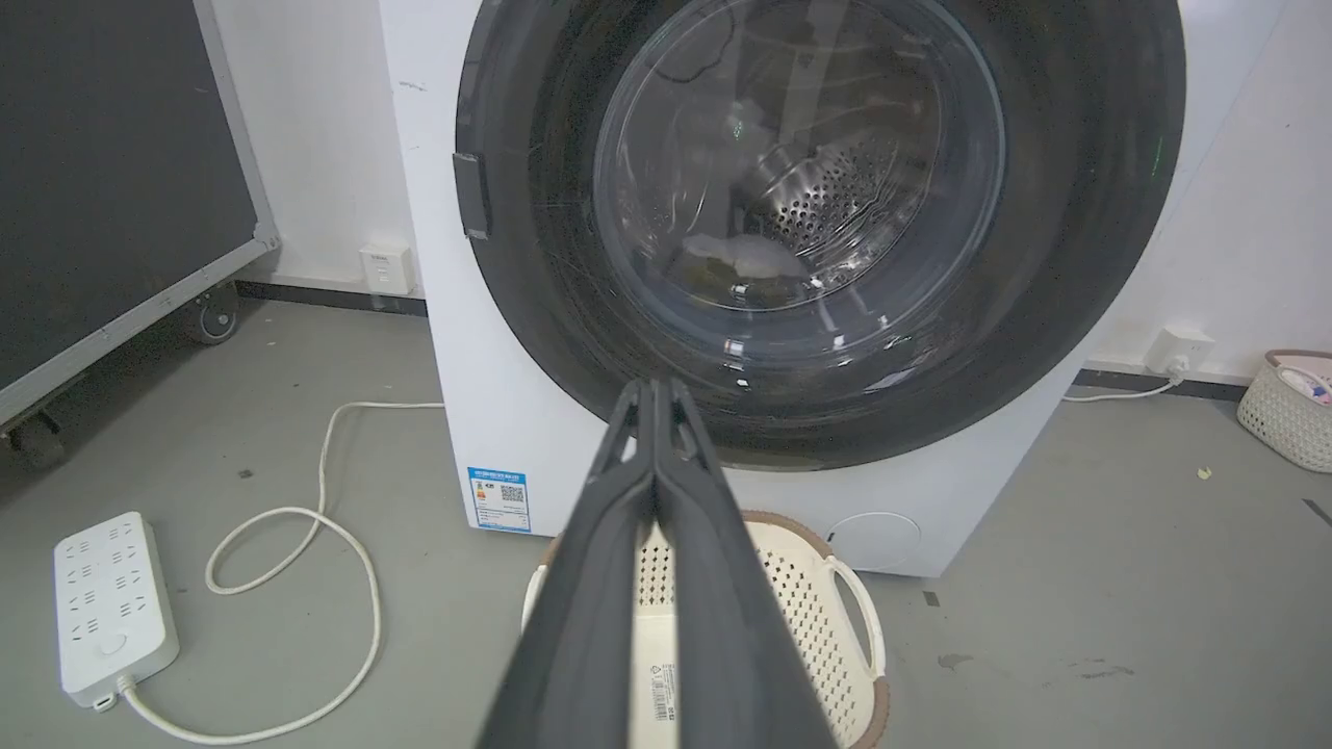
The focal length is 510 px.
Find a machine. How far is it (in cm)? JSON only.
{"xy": [802, 204], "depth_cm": 42.9}
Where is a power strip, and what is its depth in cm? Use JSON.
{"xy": [112, 612], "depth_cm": 52.1}
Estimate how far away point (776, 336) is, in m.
0.477
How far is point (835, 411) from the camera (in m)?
0.447
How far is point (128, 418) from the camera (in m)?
0.809
